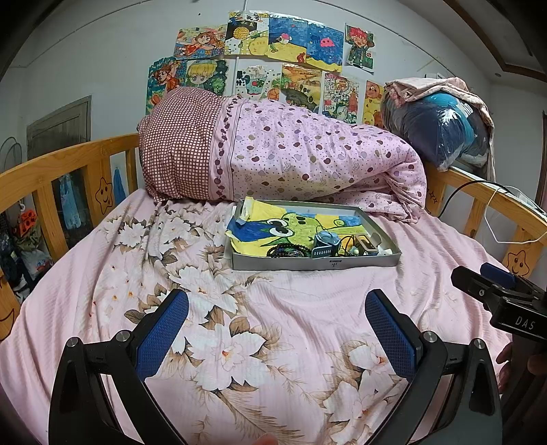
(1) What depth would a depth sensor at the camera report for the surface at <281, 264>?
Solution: about 356 millimeters
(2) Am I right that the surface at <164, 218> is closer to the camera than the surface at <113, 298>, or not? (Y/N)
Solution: N
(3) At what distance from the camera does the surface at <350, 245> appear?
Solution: about 456 millimeters
